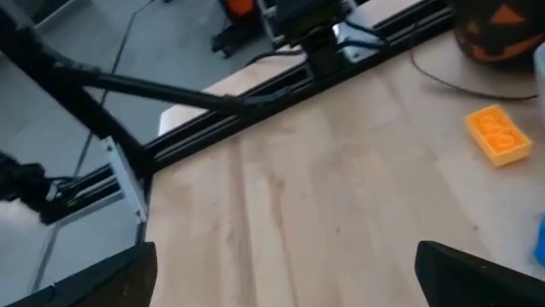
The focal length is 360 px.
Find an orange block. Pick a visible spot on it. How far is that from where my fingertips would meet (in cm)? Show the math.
Where the fingertips would meet: pixel (285, 255), depth ~ 10.9 cm
Orange block: pixel (504, 143), depth ~ 35.2 cm
Forward = object depth - fingertip depth = 35.2 - 10.9 = 24.3 cm
Right of the fingertips ~ 24.4 cm
Down from the fingertips ~ -7.0 cm
Distance = sqrt(forward**2 + right**2 + down**2) = sqrt(24.3**2 + 24.4**2 + (-7.0)**2) = 35.1 cm
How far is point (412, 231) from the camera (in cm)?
36.2
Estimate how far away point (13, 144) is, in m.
3.589
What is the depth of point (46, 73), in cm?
48.9
